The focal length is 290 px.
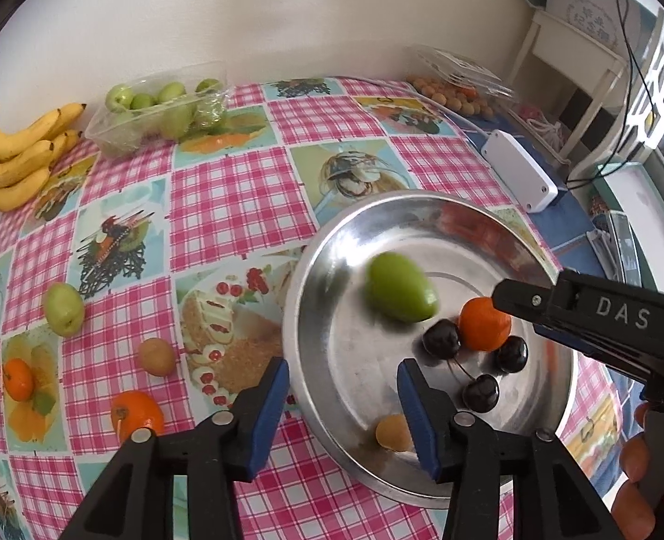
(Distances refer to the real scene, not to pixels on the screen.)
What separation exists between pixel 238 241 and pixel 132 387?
0.457 feet

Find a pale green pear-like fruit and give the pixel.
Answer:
[63, 309]

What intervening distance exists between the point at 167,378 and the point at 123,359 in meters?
0.041

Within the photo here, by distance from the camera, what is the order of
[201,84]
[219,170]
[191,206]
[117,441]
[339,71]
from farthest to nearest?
1. [339,71]
2. [201,84]
3. [219,170]
4. [191,206]
5. [117,441]

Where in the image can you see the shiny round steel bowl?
(433,206)

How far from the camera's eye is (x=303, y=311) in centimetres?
16.6

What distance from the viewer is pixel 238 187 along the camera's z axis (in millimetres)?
247

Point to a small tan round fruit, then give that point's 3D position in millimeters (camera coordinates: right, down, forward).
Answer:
[156, 357], at (-110, 52, 146)

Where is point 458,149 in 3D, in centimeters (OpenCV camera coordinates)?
(16.5, -16.2, 32.7)

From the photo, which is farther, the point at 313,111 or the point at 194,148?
the point at 313,111

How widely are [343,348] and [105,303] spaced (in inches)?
7.71

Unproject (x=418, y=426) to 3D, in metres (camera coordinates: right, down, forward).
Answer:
(0.028, 0.050, 0.079)

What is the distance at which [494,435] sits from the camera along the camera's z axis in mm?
61

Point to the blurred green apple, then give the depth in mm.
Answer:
[401, 293], 175 mm

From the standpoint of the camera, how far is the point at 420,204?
22.2 centimetres

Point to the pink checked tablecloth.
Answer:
[224, 194]

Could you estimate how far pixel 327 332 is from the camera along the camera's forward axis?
18.5 cm

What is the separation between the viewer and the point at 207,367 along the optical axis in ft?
0.550

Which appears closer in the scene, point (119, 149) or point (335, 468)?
point (335, 468)

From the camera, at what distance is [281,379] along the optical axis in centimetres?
10.2

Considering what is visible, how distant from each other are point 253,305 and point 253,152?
0.560ft

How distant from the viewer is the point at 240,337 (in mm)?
181
